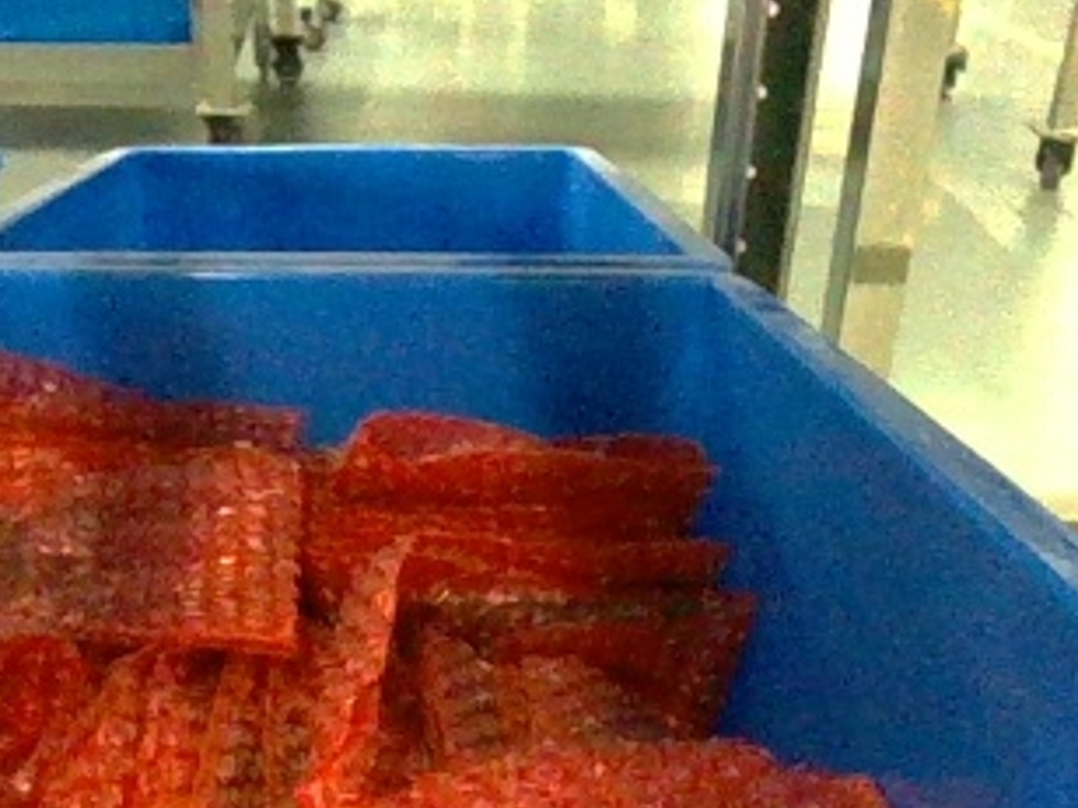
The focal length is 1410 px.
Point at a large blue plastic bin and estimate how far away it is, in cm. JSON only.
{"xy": [446, 204], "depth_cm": 100.0}
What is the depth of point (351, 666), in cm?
41.4
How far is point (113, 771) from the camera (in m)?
0.358
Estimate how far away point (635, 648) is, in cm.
48.9
